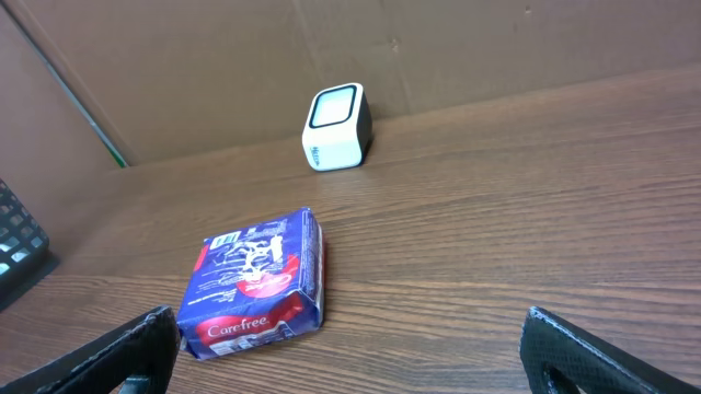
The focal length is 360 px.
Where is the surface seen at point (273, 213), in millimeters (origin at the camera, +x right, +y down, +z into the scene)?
(-104, 26, 501)

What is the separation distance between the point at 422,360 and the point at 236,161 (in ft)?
1.89

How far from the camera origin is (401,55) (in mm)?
582

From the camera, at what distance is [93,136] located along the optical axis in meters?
1.02

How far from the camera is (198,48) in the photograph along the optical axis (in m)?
0.70

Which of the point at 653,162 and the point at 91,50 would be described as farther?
the point at 91,50

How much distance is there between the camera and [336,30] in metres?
0.59

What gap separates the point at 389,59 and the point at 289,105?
22.7 cm

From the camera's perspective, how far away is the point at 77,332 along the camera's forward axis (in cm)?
42.4

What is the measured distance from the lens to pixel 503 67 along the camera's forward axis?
1.786ft

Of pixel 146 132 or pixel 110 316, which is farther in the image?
pixel 146 132

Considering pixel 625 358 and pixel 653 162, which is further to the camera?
pixel 653 162

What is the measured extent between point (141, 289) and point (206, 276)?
7.40 inches

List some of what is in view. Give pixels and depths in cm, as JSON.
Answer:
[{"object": "brown cardboard wall", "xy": [493, 45], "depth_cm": 53.0}]

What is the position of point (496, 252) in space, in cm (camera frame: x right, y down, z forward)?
(13.4, 5.1, 31.7)

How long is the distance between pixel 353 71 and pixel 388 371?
1.661 ft

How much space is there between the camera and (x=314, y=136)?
529 mm

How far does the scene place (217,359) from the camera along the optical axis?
0.32 metres
